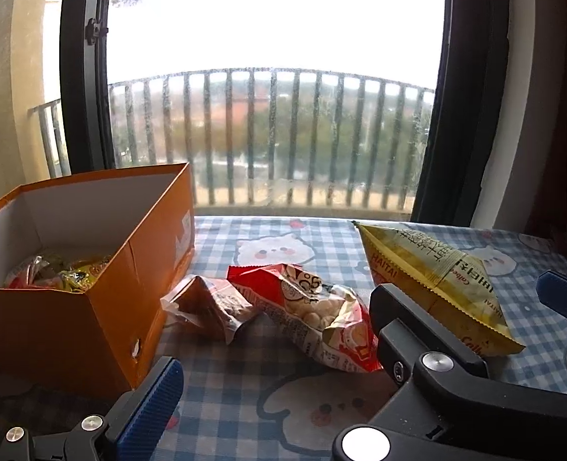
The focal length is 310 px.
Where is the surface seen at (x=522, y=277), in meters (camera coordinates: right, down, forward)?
(0.361, 0.057, 0.357)

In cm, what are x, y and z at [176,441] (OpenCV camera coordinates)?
(-7.7, 14.2, 16.6)

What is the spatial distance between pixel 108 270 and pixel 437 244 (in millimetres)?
237

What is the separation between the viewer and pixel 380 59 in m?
0.53

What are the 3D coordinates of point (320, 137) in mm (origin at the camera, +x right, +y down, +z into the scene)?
(76, -196, 619)

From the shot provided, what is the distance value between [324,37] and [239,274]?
509 mm

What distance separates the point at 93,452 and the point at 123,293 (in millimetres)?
140

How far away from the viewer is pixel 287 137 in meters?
0.62

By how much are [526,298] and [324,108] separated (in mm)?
498

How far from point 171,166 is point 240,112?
1.016ft

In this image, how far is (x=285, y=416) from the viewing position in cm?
19.2

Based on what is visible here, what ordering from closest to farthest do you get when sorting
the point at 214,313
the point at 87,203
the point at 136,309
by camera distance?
1. the point at 136,309
2. the point at 214,313
3. the point at 87,203

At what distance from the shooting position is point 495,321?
169 millimetres

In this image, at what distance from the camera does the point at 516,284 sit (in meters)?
0.34

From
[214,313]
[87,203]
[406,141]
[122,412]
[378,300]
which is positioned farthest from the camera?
[406,141]

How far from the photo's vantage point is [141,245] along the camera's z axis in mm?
206

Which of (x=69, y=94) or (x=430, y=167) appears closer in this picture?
(x=69, y=94)

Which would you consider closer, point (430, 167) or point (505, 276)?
point (505, 276)

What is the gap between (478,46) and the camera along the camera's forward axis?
1.463 feet

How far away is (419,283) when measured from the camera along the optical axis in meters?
0.20

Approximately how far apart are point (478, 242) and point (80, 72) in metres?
0.79

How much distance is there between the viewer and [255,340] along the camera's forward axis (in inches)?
10.12

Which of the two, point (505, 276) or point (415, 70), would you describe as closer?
point (505, 276)
